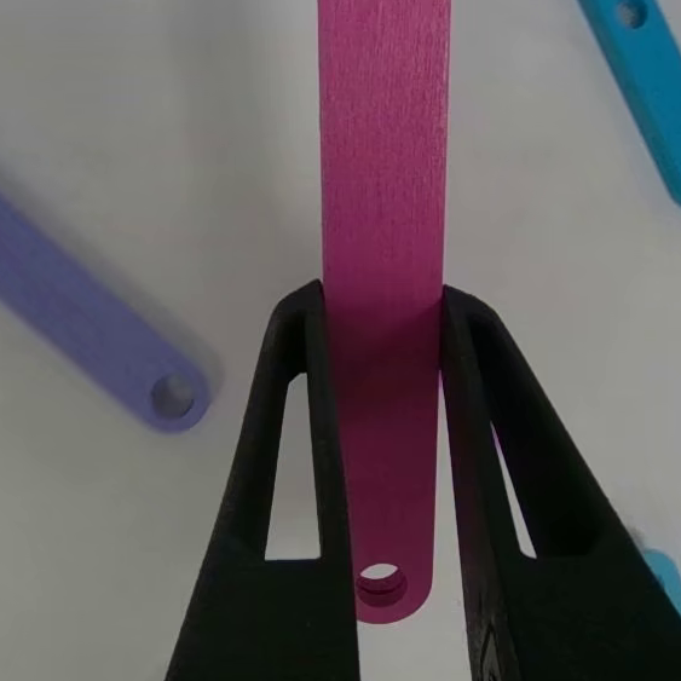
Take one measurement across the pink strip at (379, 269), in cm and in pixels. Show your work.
True span ~ 1.8 cm
Edges: (323, 269), (442, 269)
Span in the image = 442 - 323 = 119 px
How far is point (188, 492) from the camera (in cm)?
18.9
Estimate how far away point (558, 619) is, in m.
0.072
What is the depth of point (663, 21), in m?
0.219
